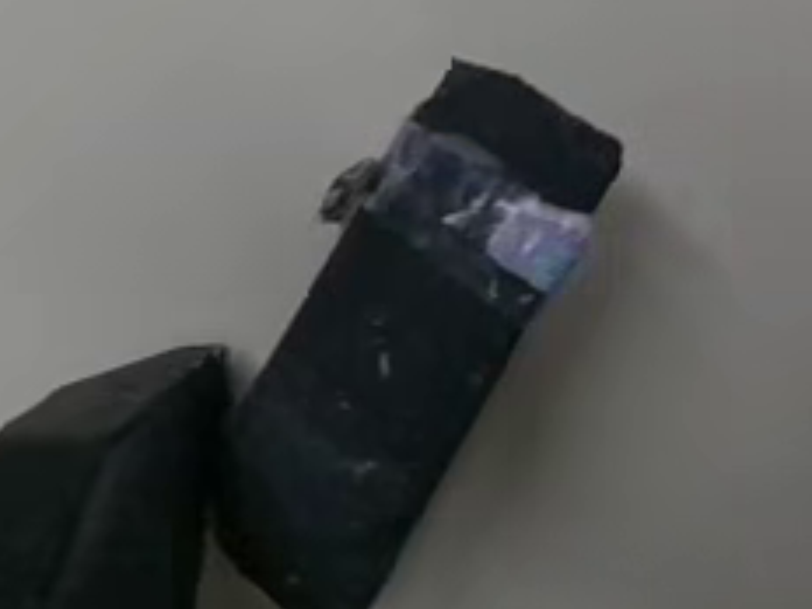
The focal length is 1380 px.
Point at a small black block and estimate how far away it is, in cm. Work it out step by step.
Pixel: (411, 334)
Edge pixels: (246, 575), (535, 92)
Span in the image = sqrt((535 - 246)^2 + (575 - 92)^2) = 563 px
True span ≈ 3.8 cm
Depth = focal length * true span / span in the image = 1380 * 3.8 / 563 = 9.3 cm
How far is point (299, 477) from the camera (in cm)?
9.0
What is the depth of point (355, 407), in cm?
9.0
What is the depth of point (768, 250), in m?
0.108
